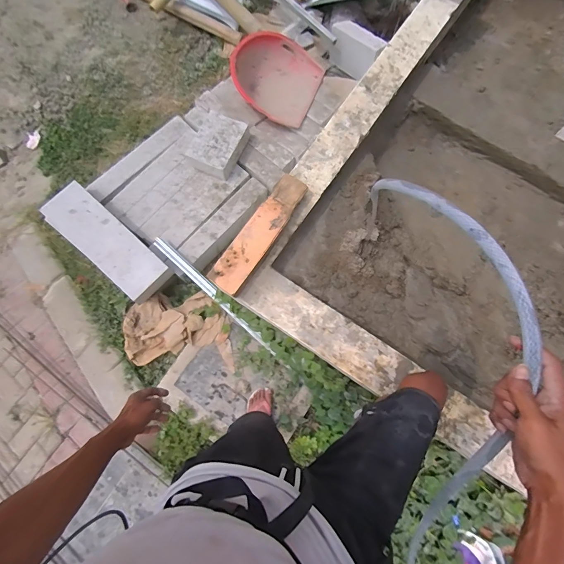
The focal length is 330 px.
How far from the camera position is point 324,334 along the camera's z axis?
113.0cm

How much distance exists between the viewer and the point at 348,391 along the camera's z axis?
127.4cm

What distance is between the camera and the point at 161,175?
1551 mm

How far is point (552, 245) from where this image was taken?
142.9cm

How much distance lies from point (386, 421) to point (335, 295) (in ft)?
2.144

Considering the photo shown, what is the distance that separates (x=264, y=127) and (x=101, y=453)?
4.934 feet

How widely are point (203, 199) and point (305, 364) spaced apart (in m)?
0.876

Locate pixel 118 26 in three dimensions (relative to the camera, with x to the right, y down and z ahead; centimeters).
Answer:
(-95.7, -149.8, 194.1)

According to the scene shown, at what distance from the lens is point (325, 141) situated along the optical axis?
4.163ft

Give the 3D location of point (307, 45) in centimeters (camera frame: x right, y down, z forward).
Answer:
(14.5, -135.0, 189.1)

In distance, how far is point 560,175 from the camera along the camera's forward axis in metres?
1.380

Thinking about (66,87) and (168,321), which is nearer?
(168,321)

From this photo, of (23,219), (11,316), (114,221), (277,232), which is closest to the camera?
(277,232)

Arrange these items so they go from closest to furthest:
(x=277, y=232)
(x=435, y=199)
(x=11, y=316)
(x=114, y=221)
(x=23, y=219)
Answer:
(x=435, y=199) → (x=277, y=232) → (x=114, y=221) → (x=11, y=316) → (x=23, y=219)

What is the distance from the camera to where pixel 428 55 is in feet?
4.979

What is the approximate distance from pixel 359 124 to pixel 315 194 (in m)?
0.341

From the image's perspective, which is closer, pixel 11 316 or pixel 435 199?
pixel 435 199

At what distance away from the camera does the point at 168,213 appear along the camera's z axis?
1510 mm

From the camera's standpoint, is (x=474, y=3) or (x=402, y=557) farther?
(x=474, y=3)

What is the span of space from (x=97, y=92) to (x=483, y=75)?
2014mm

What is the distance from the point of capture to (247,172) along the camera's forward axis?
1549mm

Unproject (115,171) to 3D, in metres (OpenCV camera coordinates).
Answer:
(-0.770, -0.513, 1.535)

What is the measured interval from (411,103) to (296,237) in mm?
815
